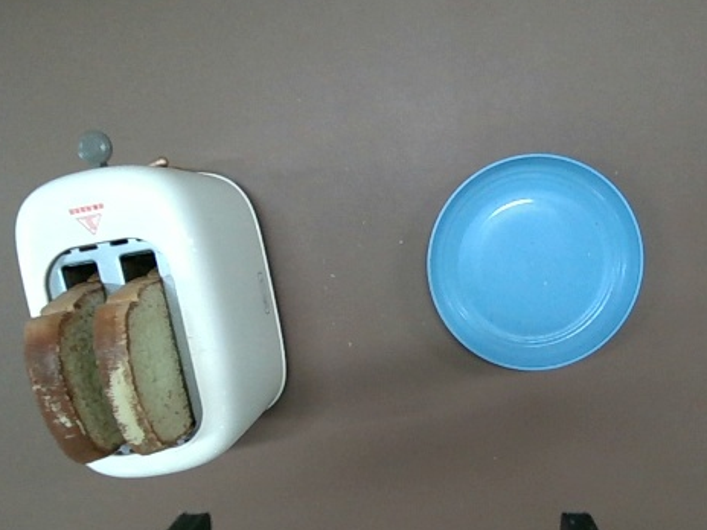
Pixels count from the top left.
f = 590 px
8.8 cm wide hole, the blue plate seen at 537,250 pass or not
no

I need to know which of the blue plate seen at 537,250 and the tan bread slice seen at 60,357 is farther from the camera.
the blue plate

